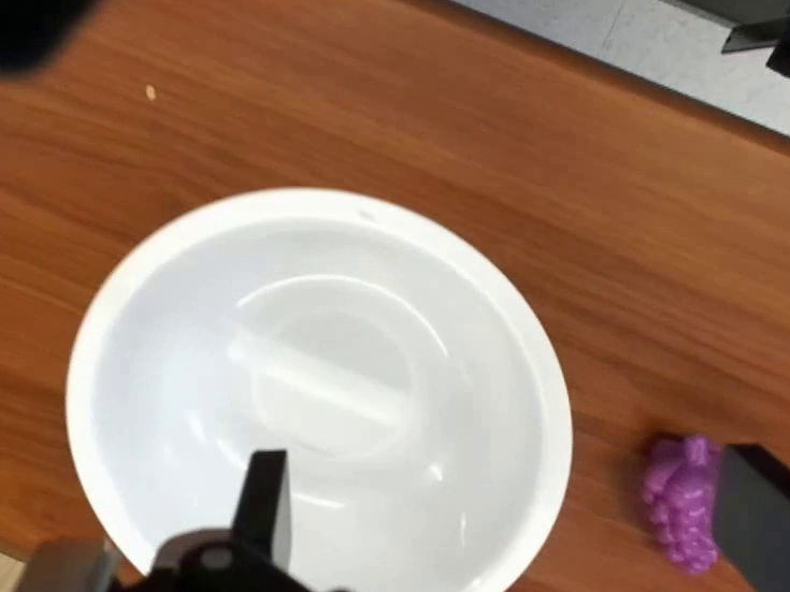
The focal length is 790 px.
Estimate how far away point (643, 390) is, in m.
0.38
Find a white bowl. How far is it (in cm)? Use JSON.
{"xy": [347, 320], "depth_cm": 38.2}
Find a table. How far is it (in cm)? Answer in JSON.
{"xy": [715, 245], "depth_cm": 35.6}
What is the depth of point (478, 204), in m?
0.36
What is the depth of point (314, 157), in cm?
36.6
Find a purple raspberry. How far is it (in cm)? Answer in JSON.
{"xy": [683, 503], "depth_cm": 35.8}
